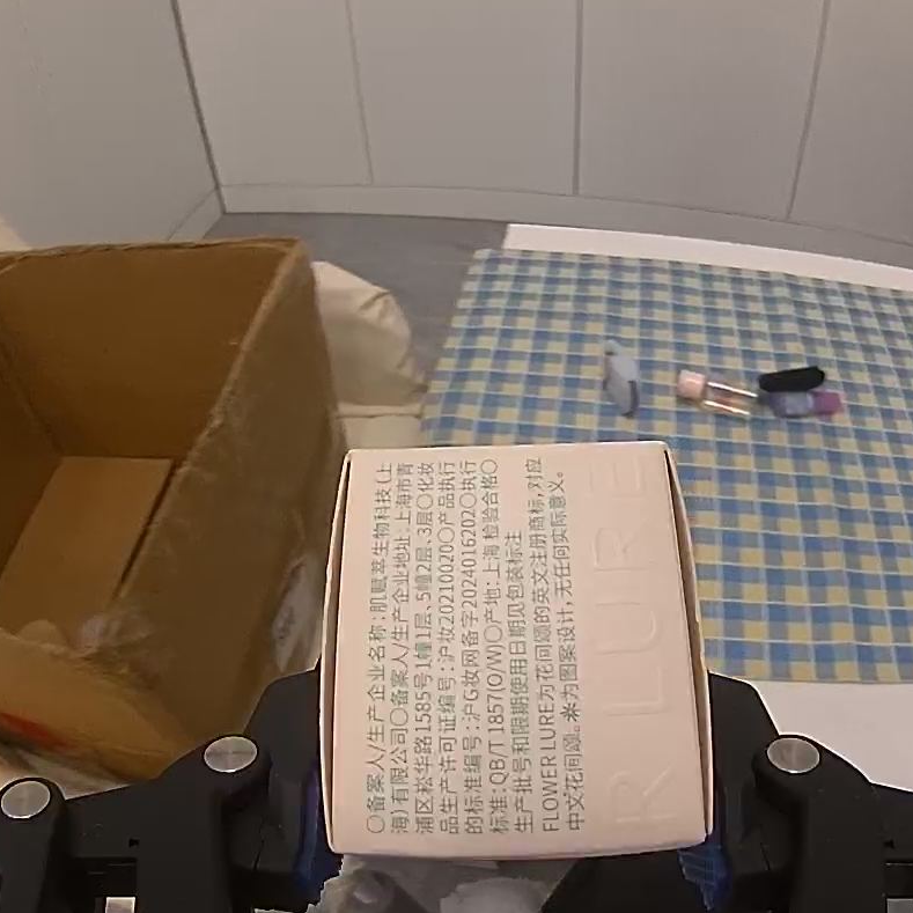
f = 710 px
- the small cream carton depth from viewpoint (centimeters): 7.7
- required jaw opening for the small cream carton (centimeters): 4.4
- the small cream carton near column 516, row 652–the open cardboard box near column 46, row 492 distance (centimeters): 61.6
